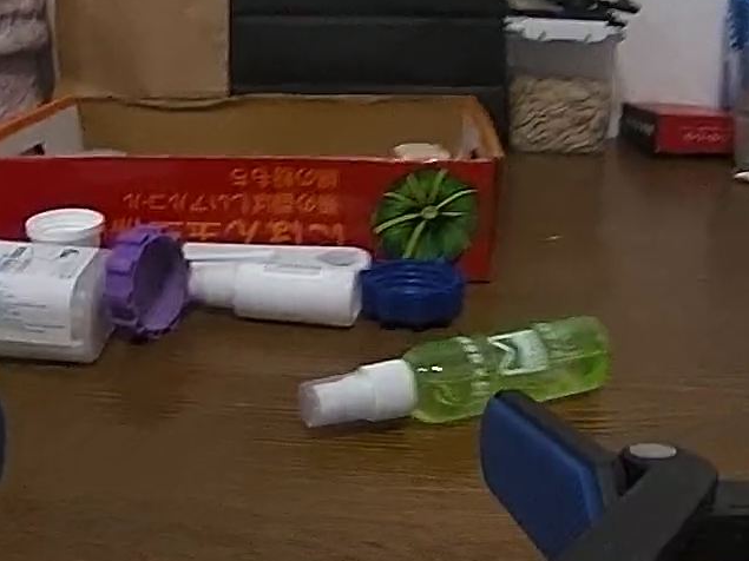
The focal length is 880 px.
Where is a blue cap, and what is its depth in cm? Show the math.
Position in the image: (412, 292)
Opposite edges: (361, 295), (464, 295)
Apparent size = 464 - 361 = 103 px
Real size ≈ 5.1 cm
Distance from the camera = focal length × real size / apparent size = 880 × 5.1 / 103 = 43.6 cm
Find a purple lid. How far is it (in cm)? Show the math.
Position in the image: (144, 283)
Opposite edges: (148, 228), (148, 340)
Apparent size = 340 - 228 = 112 px
Real size ≈ 5.4 cm
Distance from the camera = focal length × real size / apparent size = 880 × 5.4 / 112 = 42.4 cm
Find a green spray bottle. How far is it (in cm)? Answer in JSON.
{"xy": [462, 368], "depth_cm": 32.7}
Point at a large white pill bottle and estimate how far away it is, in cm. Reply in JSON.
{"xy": [14, 298], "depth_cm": 38.6}
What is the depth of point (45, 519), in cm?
28.2
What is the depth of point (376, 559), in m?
0.256
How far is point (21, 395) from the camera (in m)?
0.365
